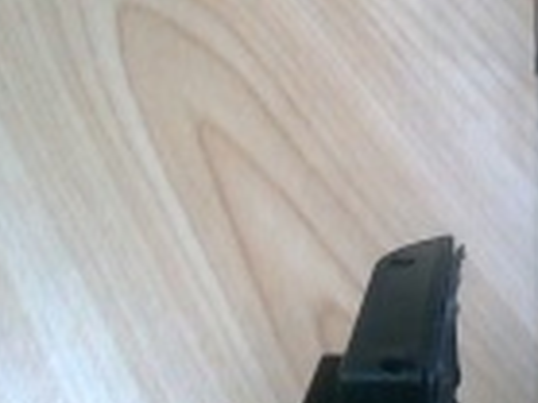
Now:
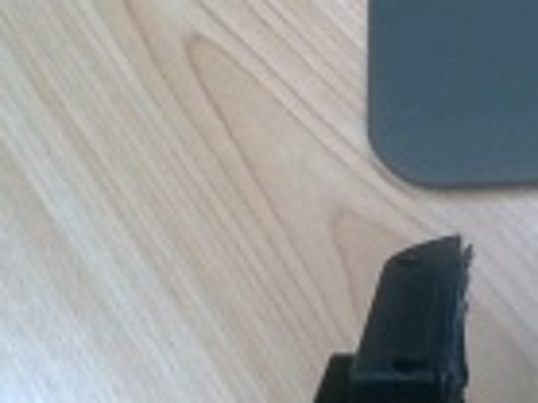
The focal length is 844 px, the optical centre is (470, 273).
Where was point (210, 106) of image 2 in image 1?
out of view
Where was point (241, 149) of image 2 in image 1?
out of view
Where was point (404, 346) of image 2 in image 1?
on the gripper
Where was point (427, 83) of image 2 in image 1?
out of view
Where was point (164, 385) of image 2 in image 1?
out of view
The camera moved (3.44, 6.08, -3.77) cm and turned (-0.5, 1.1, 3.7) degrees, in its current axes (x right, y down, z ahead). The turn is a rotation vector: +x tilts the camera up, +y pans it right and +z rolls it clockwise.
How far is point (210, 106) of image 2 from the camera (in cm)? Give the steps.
In image 1: out of view, so can't triangulate
Depth ≈ 18.5 cm
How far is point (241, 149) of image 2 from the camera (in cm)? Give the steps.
In image 1: out of view, so can't triangulate
Depth ≈ 18.0 cm
